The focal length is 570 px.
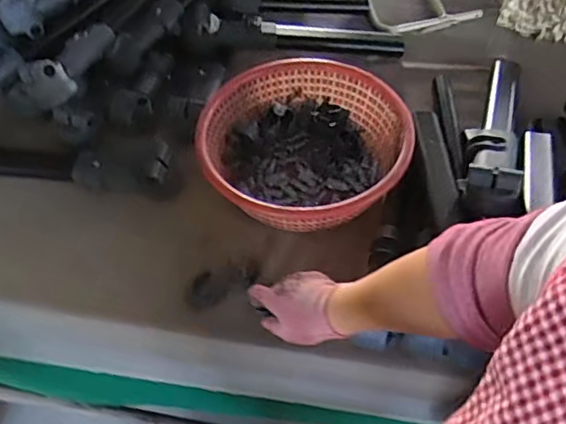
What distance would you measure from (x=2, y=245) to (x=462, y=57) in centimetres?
83.5

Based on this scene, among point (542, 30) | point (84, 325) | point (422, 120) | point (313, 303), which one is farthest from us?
point (542, 30)

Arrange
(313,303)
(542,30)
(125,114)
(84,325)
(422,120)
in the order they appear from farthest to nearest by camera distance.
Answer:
(542,30) > (125,114) > (422,120) > (84,325) > (313,303)

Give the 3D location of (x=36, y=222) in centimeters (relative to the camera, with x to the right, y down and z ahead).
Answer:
(-36.1, 1.6, 84.1)

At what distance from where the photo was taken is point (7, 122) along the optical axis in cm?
93.9

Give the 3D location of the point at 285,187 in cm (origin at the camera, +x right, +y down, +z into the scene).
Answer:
(0.4, -3.7, 86.7)

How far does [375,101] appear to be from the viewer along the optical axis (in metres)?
0.888

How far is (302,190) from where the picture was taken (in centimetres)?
86.5

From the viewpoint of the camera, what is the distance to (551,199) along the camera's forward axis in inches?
31.62

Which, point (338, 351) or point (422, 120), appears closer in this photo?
point (338, 351)

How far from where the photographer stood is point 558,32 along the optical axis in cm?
106.1

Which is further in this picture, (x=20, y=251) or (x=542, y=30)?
(x=542, y=30)

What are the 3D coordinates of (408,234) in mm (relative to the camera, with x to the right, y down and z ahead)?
(165, 29, 755)

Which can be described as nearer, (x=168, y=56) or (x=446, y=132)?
(x=446, y=132)

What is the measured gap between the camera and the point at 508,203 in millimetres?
711

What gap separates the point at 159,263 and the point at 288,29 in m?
0.482

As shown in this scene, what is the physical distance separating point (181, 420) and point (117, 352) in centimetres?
48.3

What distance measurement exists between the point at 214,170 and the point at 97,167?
0.642 ft

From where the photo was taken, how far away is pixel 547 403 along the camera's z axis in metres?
0.251

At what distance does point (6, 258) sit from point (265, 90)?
45.9 cm

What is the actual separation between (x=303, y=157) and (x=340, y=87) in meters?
0.127

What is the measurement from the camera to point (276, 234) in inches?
32.10

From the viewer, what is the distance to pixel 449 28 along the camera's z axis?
1.093 metres
